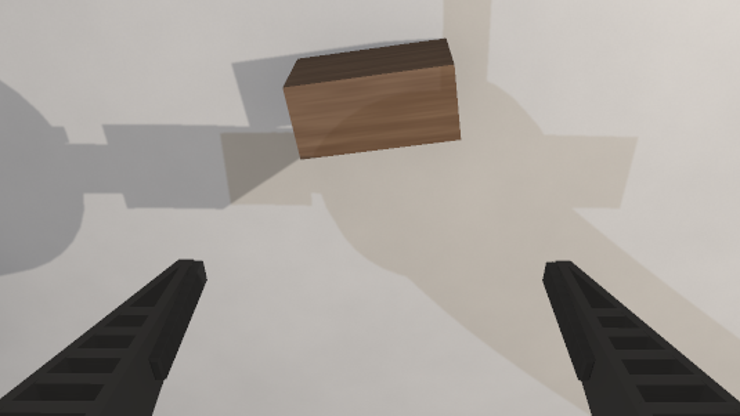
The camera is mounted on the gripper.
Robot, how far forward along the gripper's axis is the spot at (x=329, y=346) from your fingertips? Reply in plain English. The approach-axis offset between the TCP and the spot at (x=329, y=346) is 8.8 cm.
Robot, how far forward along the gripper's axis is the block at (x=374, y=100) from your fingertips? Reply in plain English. The approach-axis offset between the TCP and the block at (x=374, y=100) is 6.3 cm.
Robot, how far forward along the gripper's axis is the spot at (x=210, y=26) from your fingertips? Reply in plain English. The approach-axis offset between the TCP and the spot at (x=210, y=26) is 9.4 cm.
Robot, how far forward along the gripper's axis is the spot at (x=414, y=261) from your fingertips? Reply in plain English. The approach-axis offset between the TCP and the spot at (x=414, y=261) is 9.0 cm.
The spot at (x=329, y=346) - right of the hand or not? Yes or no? No.
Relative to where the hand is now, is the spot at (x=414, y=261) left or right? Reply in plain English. To bring the tool in line with the spot at (x=414, y=261), nudge it right.
